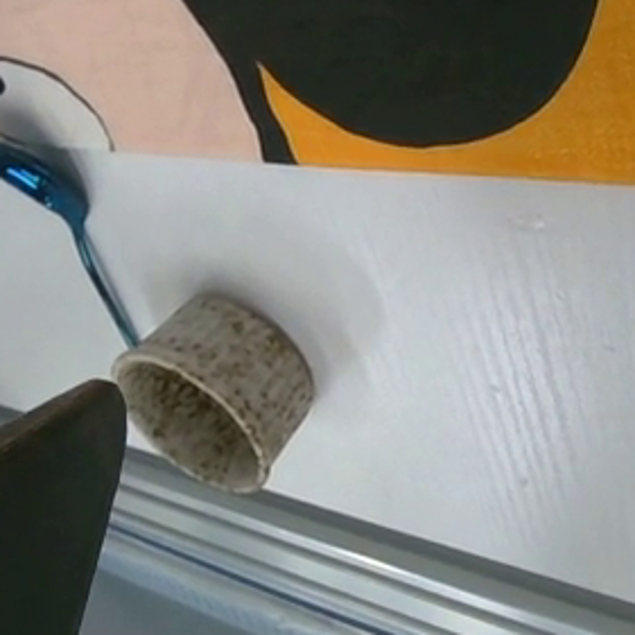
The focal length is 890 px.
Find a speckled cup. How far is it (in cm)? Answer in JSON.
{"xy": [218, 389], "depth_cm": 30.5}
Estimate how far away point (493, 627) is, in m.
0.40
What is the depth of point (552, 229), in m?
0.24
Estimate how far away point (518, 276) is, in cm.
25.6
